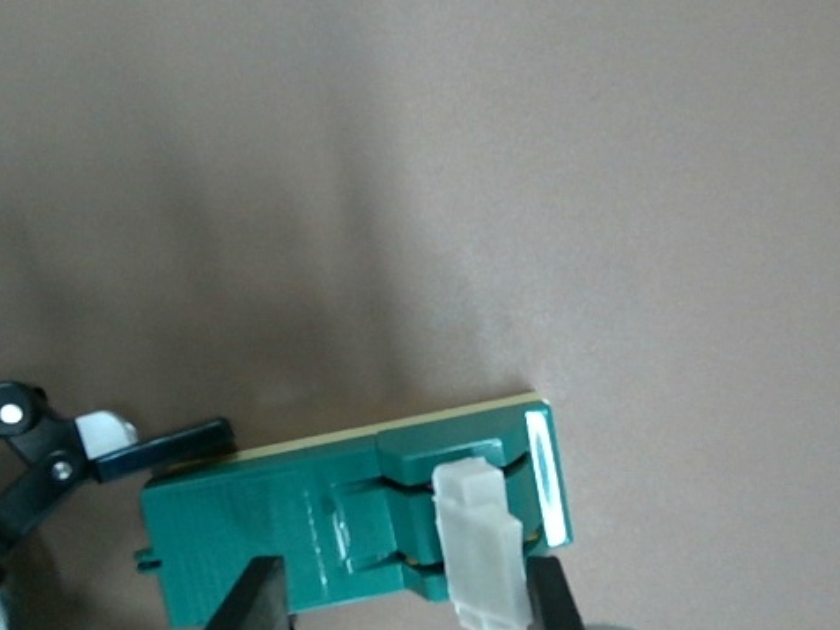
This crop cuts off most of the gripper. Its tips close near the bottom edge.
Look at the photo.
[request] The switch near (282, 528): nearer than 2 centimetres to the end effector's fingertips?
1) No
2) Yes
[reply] 1) No
